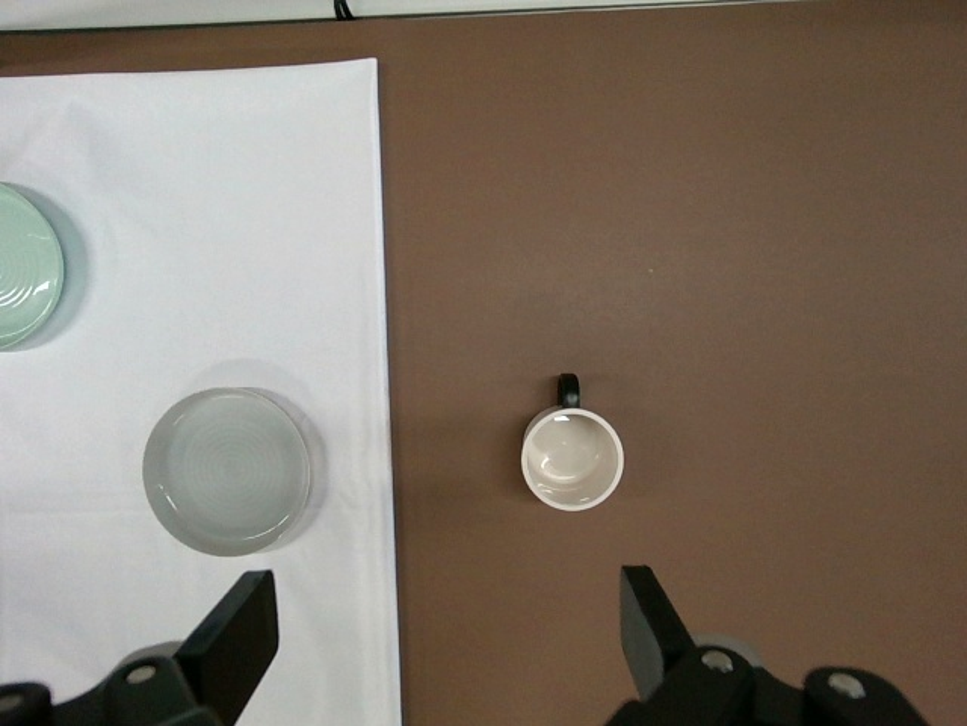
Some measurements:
[request] Width across the gray plate at (228, 468), please. Measure in cm.
[reply] 18.7
[request] Straight-line distance, the mug at (573, 459) to the gray plate at (228, 468)? Measure in cm.
[reply] 37.6
[request] how far away is the mug at (573, 459) from the camera in this shot
Measure in cm.
[reply] 62.5
